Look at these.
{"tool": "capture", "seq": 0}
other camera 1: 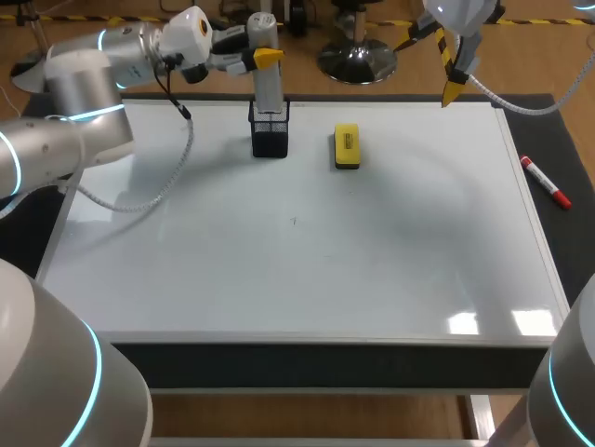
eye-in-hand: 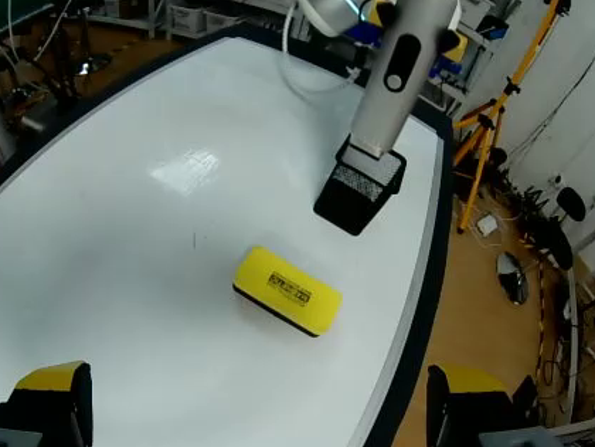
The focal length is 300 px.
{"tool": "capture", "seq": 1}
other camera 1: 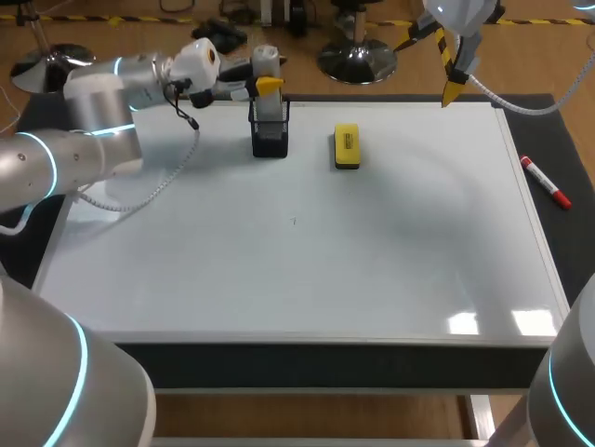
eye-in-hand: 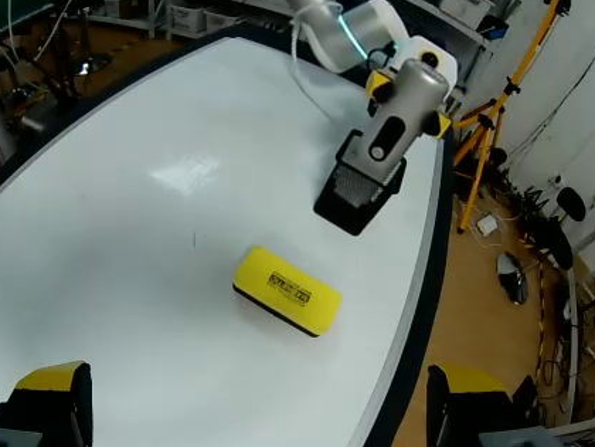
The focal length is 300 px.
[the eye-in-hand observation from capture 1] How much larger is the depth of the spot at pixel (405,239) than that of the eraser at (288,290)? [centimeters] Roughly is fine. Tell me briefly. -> 12cm behind.
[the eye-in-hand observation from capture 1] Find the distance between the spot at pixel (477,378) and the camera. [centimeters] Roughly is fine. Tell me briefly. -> The depth is 7cm.
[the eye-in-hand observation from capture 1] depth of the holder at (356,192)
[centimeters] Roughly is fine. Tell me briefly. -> Close to 35cm.
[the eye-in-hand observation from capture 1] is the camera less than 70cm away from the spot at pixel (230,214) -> yes
